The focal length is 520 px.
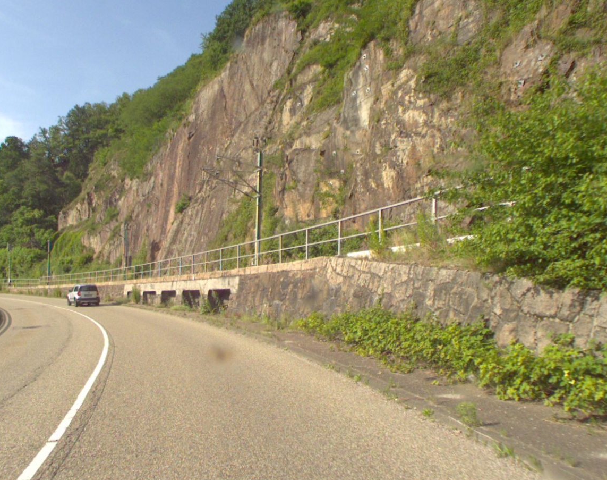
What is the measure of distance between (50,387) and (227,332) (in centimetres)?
914

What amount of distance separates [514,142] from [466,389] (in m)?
3.16

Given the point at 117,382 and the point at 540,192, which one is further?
the point at 117,382

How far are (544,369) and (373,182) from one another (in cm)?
1932

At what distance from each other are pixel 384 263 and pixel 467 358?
14.5ft

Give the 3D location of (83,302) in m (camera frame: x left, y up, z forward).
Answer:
(15.67, -4.28, 33.91)

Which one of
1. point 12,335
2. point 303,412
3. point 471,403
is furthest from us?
point 12,335

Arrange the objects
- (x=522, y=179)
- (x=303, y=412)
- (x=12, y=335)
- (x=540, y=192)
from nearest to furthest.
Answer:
(x=303, y=412), (x=522, y=179), (x=540, y=192), (x=12, y=335)

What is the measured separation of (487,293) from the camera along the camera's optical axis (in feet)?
27.1

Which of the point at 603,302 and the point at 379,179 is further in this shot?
the point at 379,179

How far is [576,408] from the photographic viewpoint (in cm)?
561

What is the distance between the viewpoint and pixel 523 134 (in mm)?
7651

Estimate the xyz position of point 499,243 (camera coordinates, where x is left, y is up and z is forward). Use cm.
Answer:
(-247, -8, 738)

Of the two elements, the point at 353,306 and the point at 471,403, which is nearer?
the point at 471,403

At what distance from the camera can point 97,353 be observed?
11966mm

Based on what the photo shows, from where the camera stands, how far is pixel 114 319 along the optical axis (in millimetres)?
23476

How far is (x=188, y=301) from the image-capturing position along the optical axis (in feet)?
92.1

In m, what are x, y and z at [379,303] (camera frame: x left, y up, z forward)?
(-1.53, -1.40, 11.64)

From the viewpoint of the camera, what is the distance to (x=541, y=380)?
643cm

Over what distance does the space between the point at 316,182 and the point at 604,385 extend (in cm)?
2700

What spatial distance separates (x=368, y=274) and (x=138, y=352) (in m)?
5.87

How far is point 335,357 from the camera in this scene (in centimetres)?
1019

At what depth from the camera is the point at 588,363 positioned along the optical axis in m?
5.77
